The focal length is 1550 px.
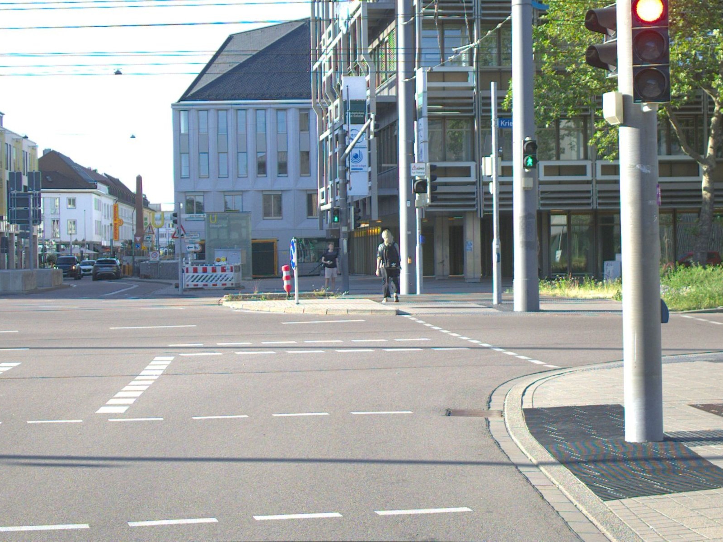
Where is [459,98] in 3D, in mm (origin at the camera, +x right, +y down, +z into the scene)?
(4224, -7385, 66625)

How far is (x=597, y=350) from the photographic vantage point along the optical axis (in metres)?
21.3

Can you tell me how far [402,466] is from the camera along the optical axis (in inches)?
412

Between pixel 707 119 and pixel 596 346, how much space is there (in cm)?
4816

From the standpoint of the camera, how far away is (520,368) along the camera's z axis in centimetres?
1830

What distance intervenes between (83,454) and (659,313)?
1914 cm

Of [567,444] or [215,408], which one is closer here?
[567,444]

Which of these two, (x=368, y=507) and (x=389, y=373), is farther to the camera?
(x=389, y=373)

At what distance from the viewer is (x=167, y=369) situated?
60.3ft

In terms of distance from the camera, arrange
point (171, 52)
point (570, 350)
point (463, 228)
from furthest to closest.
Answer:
point (463, 228) → point (171, 52) → point (570, 350)

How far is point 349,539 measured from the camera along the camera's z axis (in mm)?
7922

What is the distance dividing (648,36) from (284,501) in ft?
187

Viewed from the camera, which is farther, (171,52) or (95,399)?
(171,52)

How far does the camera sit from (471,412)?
13792 millimetres

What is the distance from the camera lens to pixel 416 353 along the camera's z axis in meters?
20.5

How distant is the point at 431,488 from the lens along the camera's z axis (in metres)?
9.55

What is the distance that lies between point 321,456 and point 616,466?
2.03 meters

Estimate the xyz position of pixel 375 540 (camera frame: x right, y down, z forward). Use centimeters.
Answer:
(7, 136, 789)

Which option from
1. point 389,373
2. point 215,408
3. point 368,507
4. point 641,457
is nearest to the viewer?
point 368,507

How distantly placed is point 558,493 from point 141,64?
2883cm

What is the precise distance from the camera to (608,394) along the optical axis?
1504cm

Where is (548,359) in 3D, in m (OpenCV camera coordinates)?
(2.38, 1.12, 19.79)

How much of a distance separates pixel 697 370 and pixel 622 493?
8587mm
